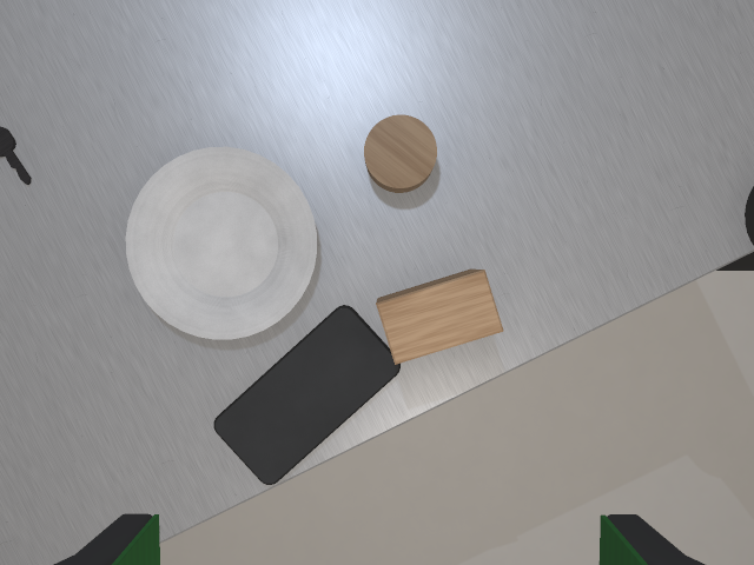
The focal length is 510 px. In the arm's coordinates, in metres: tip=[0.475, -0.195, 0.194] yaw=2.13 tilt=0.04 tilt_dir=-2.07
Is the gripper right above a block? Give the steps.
Block: pixel (438, 314)
Spot straight below the gripper: (385, 356)
Gap right in the image: about 0.037 m
Gap up in the image: about 0.040 m
Image right, in the arm's axes = (cos(yaw), sin(yaw)) = (cos(2.13), sin(2.13)) = (-0.531, 0.848)
Image up, in the arm's axes = (-sin(yaw), cos(yaw)) = (-0.848, -0.531)
Move = gap right * image right + gap up * image up = 0.037 * (-0.531, 0.848) + 0.040 * (-0.848, -0.531) = (-0.054, 0.010) m
New position = tip + move = (0.475, -0.195) + (-0.054, 0.010) = (0.421, -0.185) m
Length of the move = sqrt((-0.054)^2 + 0.010^2) = 0.055 m
Lined up (within 0.02 m)? 0.055 >= 0.02, so no
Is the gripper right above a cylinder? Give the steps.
Cylinder: pixel (399, 153)
Spot straight below the gripper: (385, 356)
Gap right in the image: about 0.010 m
Gap up in the image: about 0.160 m
Image right, in the arm's axes = (cos(yaw), sin(yaw)) = (cos(2.13), sin(2.13)) = (-0.531, 0.848)
Image up, in the arm's axes = (-sin(yaw), cos(yaw)) = (-0.848, -0.531)
Move = gap right * image right + gap up * image up = 0.010 * (-0.531, 0.848) + 0.160 * (-0.848, -0.531) = (-0.141, -0.076) m
New position = tip + move = (0.475, -0.195) + (-0.141, -0.076) = (0.334, -0.271) m
Length of the move = sqrt((-0.141)^2 + (-0.076)^2) = 0.160 m
Lined up (within 0.02 m)? 0.160 >= 0.02, so no
